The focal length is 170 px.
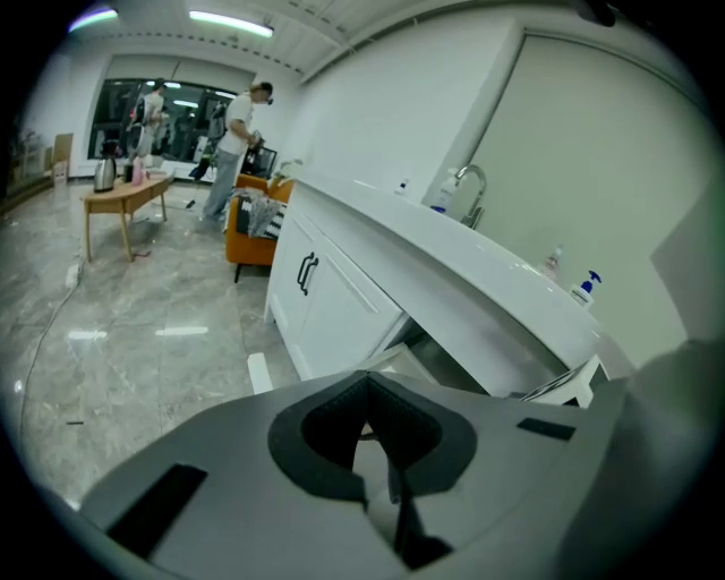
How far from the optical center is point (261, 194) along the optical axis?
1681mm

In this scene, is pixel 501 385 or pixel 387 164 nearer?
pixel 501 385

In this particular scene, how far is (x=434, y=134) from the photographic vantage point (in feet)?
2.054

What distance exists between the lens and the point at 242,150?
122.2 cm

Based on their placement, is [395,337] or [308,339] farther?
[308,339]

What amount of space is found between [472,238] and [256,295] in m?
1.139

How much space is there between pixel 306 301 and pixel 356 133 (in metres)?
1.308

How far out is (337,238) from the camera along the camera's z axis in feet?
1.221

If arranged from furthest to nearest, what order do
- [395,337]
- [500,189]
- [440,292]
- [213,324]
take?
1. [213,324]
2. [500,189]
3. [395,337]
4. [440,292]

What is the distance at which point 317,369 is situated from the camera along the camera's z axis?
459 millimetres

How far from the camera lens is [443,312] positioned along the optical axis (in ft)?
0.695

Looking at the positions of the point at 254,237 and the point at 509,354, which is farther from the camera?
the point at 254,237

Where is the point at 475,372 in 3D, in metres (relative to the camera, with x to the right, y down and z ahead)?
(0.138, 0.106, 0.181)

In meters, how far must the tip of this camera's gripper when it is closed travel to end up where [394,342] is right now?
0.208

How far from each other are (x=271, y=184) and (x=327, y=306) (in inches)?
80.90

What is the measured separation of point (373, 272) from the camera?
0.982ft

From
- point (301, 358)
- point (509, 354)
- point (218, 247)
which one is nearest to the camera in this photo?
point (509, 354)

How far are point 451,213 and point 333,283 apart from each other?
723 millimetres

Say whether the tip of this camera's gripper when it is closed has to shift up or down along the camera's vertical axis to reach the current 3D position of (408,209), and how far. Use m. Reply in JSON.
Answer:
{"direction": "up", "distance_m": 0.155}

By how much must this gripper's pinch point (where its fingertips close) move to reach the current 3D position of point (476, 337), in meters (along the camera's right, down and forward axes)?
(0.126, 0.006, 0.072)

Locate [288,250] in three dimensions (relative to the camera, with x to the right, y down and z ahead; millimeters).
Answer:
(-279, -135, 580)

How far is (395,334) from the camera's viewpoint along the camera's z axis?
0.938 ft

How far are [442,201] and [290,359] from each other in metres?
0.930

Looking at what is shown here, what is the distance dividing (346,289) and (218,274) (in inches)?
43.52

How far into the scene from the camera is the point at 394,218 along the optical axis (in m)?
0.220

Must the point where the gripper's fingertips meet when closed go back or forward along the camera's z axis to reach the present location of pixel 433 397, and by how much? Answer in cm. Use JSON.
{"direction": "back", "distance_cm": 3.7}

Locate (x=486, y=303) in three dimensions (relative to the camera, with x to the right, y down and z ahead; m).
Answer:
(0.139, 0.017, 0.173)
